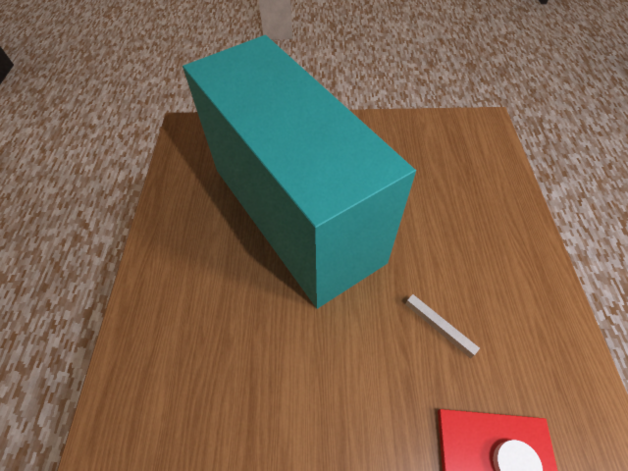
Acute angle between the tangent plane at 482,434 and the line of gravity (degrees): 90
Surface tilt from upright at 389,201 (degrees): 0
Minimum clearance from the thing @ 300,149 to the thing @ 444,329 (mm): 47
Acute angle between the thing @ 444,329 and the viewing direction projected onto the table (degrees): 44
